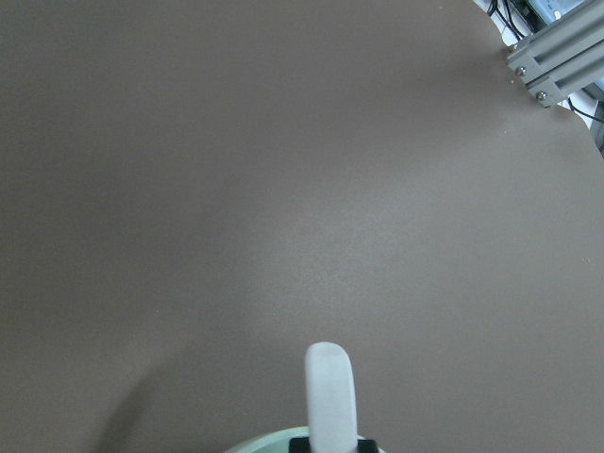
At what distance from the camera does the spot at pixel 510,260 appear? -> roughly 356 millimeters
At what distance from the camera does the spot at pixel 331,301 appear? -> roughly 266 millimeters
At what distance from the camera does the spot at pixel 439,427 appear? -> roughly 275 millimeters
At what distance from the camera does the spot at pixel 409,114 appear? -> roughly 349 millimeters
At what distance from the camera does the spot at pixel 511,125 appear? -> roughly 416 millimeters
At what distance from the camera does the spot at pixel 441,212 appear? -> roughly 334 millimeters
